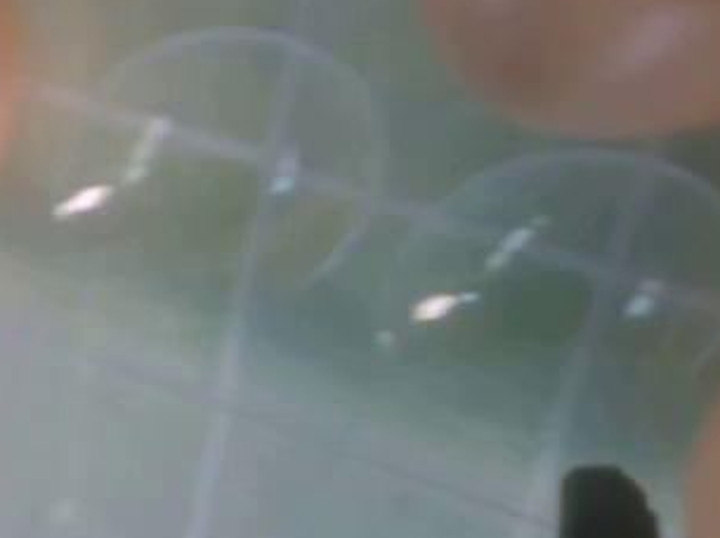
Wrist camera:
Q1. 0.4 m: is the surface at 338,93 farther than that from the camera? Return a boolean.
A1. false

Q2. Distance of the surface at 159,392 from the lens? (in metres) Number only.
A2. 0.217

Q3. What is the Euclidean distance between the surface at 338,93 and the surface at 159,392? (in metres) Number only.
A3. 0.057

